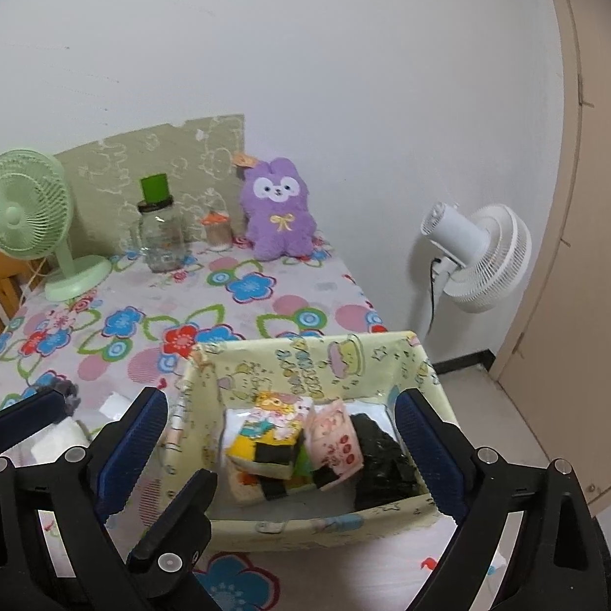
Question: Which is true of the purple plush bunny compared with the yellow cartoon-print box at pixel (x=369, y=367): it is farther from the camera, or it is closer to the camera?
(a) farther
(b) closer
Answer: a

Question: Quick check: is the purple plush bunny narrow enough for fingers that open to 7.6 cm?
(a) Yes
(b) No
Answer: b

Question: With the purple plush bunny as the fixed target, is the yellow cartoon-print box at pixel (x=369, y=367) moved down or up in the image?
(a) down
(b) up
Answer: b

